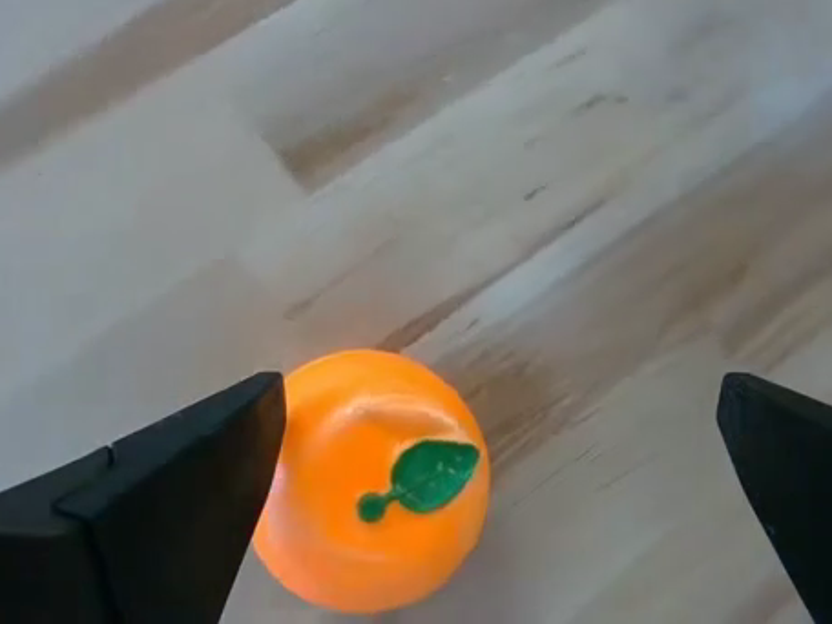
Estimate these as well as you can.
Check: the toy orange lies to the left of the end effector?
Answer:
yes
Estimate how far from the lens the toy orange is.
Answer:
approx. 4.5 inches
